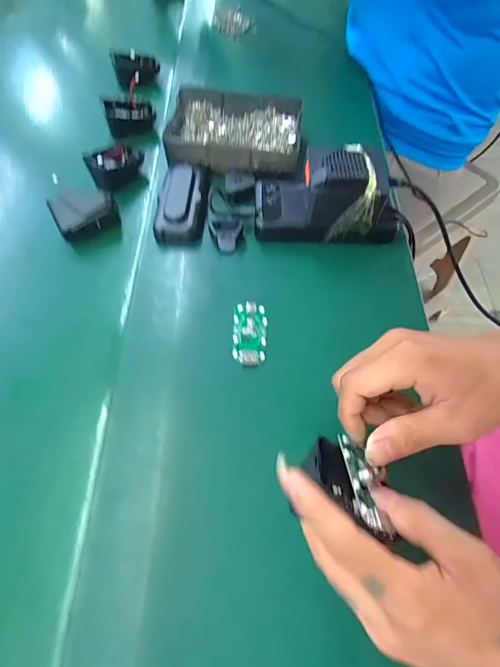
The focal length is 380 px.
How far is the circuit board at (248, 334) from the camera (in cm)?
36.3
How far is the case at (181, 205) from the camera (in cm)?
42.8
